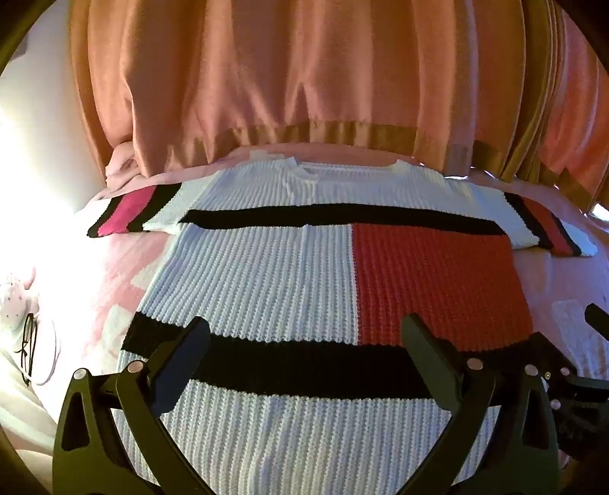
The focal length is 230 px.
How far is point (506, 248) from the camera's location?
0.239m

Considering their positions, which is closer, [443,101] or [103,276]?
[103,276]

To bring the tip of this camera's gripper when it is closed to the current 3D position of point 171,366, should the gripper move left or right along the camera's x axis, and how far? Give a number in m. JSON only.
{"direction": "left", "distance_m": 0.049}

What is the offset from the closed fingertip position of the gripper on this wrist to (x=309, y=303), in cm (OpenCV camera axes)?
(0.5, 1.5, 8.4)

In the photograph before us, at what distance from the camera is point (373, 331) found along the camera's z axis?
0.188 m

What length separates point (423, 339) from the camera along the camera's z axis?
8.3 centimetres

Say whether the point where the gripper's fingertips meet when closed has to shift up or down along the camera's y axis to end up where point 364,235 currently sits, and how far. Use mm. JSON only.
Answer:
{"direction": "up", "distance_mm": 53}

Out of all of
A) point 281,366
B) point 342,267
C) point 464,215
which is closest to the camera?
point 281,366

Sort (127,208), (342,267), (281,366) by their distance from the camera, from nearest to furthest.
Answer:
(281,366)
(342,267)
(127,208)

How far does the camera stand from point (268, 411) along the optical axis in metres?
0.146

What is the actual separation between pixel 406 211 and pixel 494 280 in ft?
0.516

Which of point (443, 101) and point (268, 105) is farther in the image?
point (268, 105)

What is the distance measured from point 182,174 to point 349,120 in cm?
37.7

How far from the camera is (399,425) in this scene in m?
0.129

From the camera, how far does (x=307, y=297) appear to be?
21.9cm

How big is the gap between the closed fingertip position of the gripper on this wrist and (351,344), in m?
0.079

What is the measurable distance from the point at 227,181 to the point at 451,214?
0.377m

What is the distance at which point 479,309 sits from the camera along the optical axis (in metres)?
0.188

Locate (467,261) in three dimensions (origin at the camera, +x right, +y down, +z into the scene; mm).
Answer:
(196, 13, 233)

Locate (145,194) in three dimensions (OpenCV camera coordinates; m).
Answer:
(-0.326, -0.116, 0.394)

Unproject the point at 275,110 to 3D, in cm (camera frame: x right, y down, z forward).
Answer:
(-5.9, -28.4, 41.4)

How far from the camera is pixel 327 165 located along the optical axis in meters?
0.432

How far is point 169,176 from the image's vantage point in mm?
442

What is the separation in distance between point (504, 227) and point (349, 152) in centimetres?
34.3

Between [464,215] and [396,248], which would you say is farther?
[464,215]

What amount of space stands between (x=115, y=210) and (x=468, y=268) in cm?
62.3

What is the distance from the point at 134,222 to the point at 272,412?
0.374m
